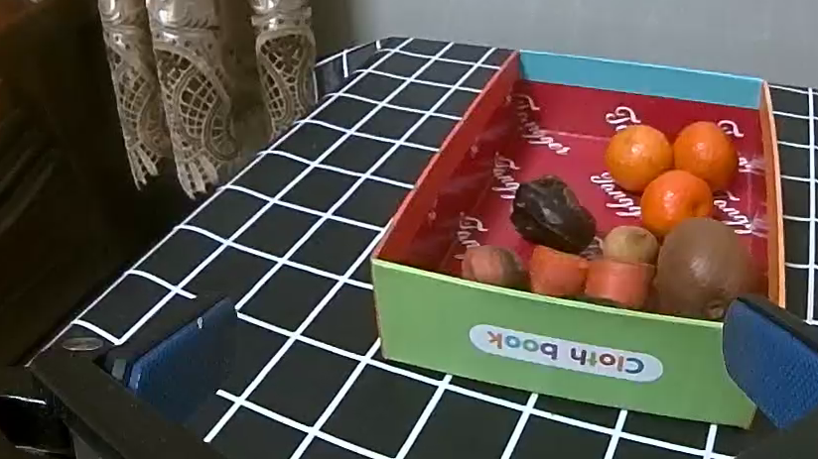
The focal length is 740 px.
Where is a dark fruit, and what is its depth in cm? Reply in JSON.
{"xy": [546, 213], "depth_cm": 36.5}
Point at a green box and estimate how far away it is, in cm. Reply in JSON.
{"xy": [546, 114], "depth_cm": 50.6}
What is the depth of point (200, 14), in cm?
63.4
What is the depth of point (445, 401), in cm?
30.2
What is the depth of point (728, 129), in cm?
46.8
